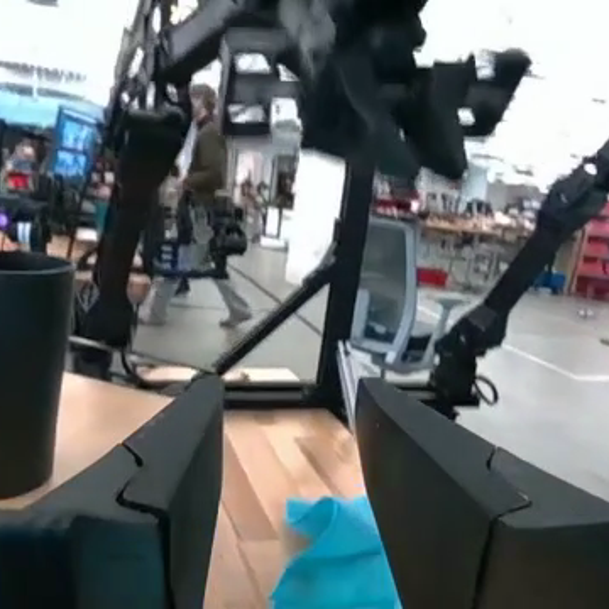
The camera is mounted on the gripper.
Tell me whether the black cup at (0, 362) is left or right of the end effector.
Left
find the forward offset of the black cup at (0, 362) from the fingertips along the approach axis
6.0 in
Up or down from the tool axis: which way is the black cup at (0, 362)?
Down
